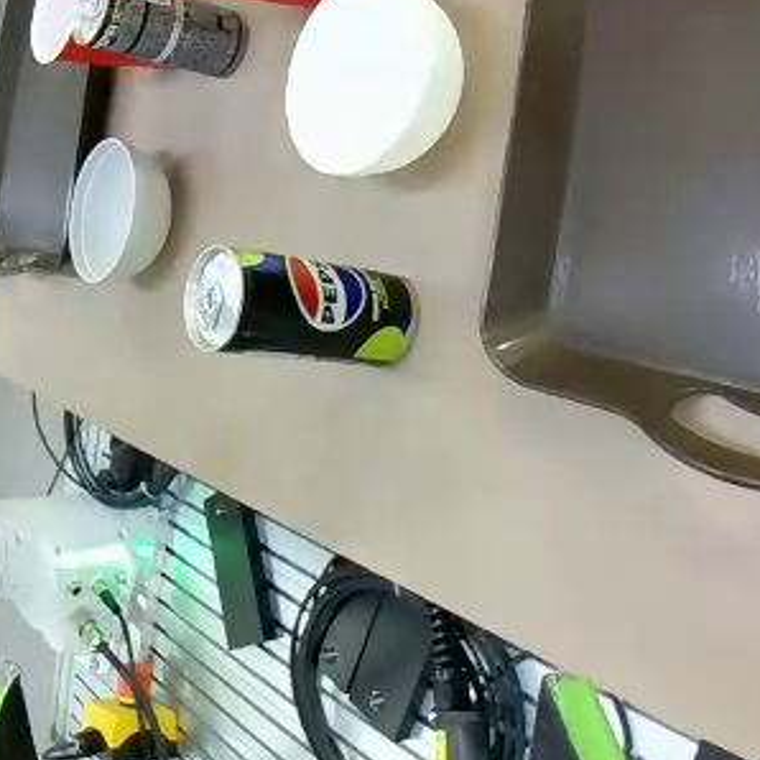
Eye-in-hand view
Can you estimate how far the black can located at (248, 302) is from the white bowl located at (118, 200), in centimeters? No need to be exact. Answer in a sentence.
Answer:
The Euclidean distance from the white bowl located at (118, 200) to the black can located at (248, 302) measures 31 cm.
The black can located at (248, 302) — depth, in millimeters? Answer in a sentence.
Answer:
Looking through the camera, the black can located at (248, 302) is about 427 mm away.
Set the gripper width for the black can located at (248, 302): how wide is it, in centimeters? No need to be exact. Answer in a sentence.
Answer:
The breadth of the black can located at (248, 302) is about 5 cm.
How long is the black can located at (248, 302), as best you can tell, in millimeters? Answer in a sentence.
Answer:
The actual length of the black can located at (248, 302) is close to 122 mm.
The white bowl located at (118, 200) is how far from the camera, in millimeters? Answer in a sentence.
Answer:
Seen from the camera, the white bowl located at (118, 200) lies at a depth of 691 mm.
